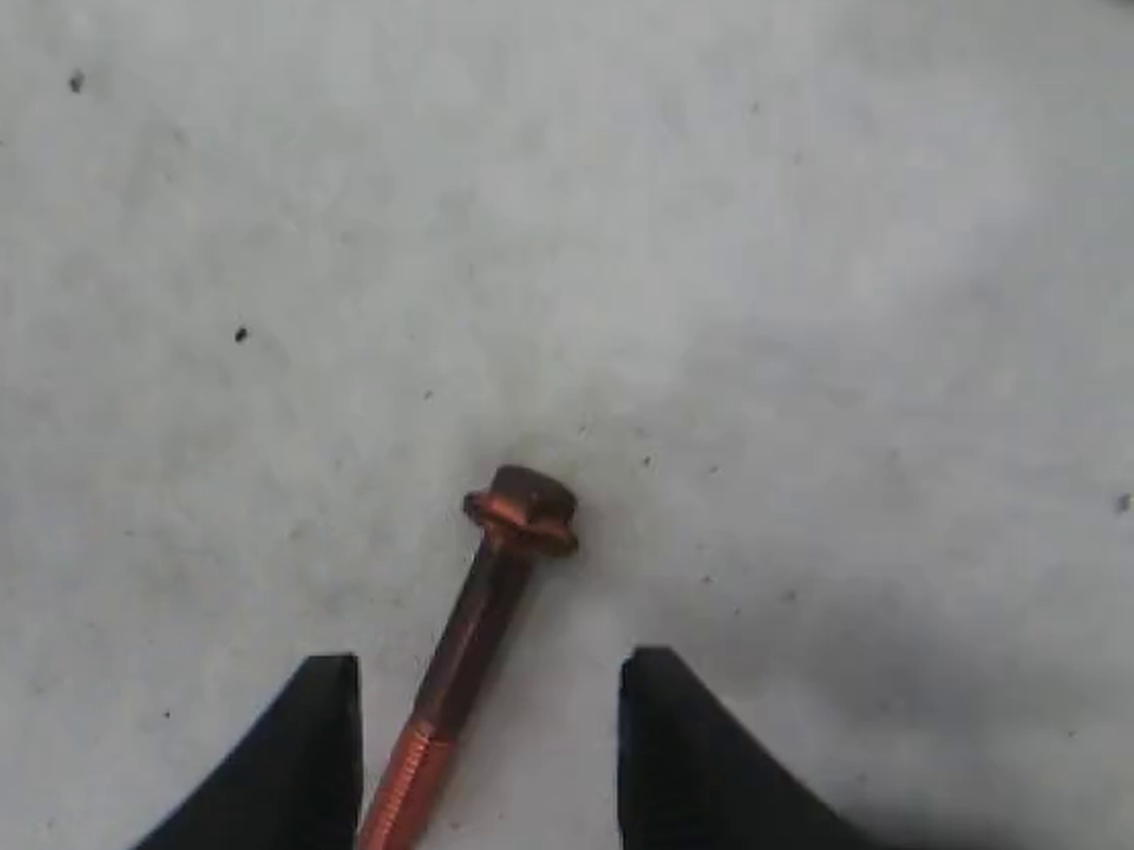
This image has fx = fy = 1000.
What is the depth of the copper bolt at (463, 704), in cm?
17.4
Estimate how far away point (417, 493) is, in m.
0.173
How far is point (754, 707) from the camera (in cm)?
16.5
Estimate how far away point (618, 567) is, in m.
0.168
